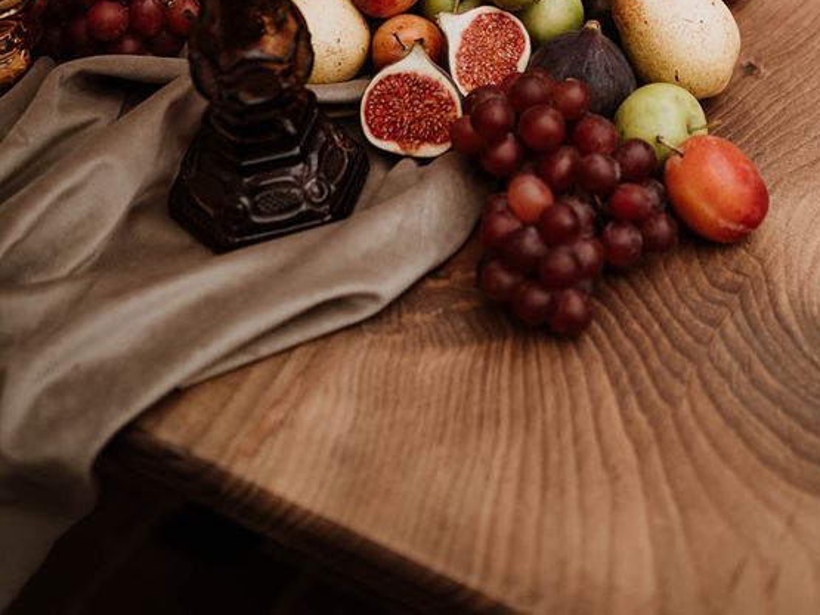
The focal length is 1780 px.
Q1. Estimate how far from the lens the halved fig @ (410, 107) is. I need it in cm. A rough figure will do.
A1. 87 centimeters

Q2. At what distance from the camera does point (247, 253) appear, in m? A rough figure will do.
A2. 0.80 meters

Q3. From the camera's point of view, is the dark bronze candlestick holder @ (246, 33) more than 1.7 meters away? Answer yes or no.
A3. no

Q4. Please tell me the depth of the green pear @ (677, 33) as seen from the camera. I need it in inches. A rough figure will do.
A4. 35 inches

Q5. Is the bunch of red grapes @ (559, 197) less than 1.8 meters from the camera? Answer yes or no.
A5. yes

